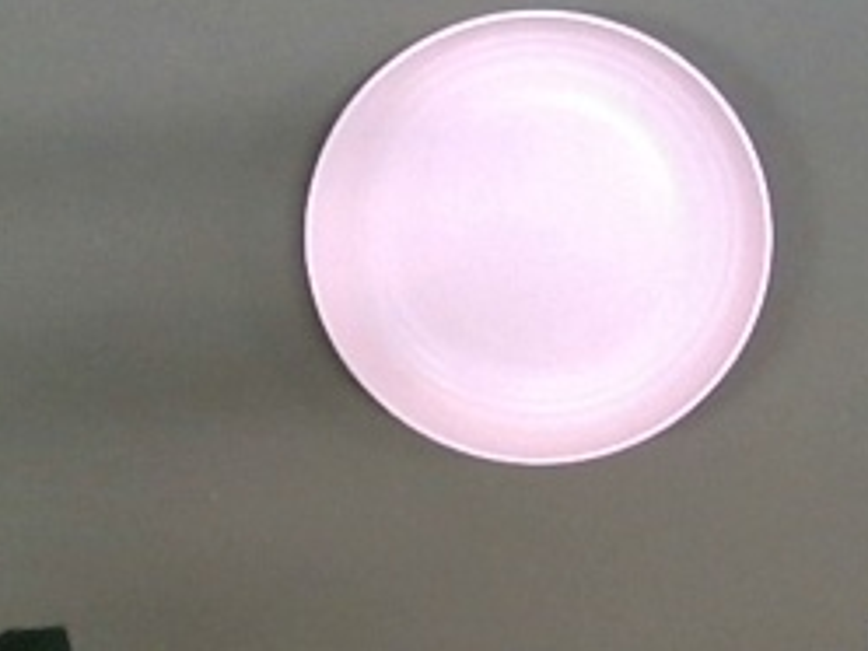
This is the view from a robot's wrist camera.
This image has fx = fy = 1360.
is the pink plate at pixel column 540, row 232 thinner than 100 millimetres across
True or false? false
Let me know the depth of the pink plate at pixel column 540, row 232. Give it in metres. 0.587 metres from the camera.
